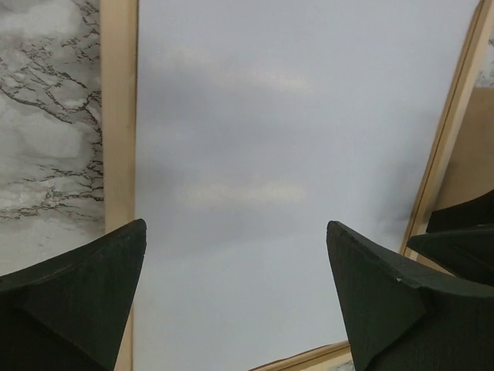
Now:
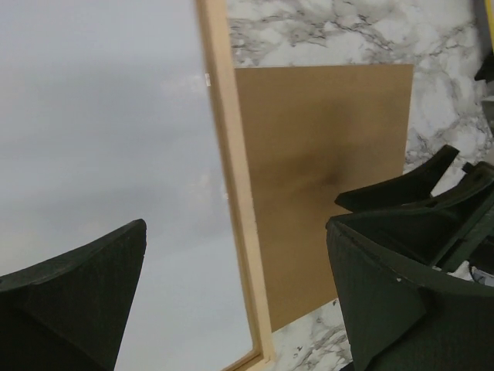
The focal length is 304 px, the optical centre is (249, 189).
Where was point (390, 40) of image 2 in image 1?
out of view
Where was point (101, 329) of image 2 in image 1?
on the gripper
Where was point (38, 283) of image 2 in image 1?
on the gripper
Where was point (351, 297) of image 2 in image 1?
on the gripper
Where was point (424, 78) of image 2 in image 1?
out of view
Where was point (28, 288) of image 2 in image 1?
on the gripper
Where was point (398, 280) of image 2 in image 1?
on the gripper
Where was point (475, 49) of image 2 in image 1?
out of view
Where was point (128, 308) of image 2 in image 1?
on the gripper
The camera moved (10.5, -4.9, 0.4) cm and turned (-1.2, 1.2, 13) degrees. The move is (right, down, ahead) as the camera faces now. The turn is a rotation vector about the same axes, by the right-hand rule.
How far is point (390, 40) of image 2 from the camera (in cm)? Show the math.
Same point in image 1: out of view, so can't triangulate
Estimated depth ≈ 36.3 cm
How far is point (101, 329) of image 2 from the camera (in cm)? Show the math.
Same point in image 1: it moves with the camera, so can't triangulate
Estimated depth ≈ 10.4 cm
